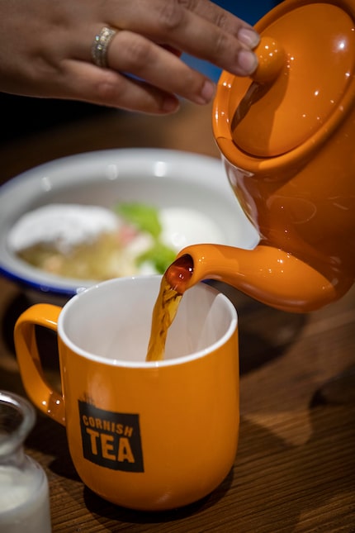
Operator: Give the true size of the food in bowl along its longest axis. (Unit: cm)
Robot: 13.9 cm
Operator: narrower than 6 cm, the orange ceramic mug near (140, 397)?
Robot: no
Operator: Report the longest visible dimension of the silver ring on finger. (Unit: cm)
Robot: 2.0 cm
Operator: I need the actual distance from the food in bowl near (107, 239) to the silver ring on finger near (101, 46), not the on-screen one. (Unit: cm)
Robot: 20.2 cm
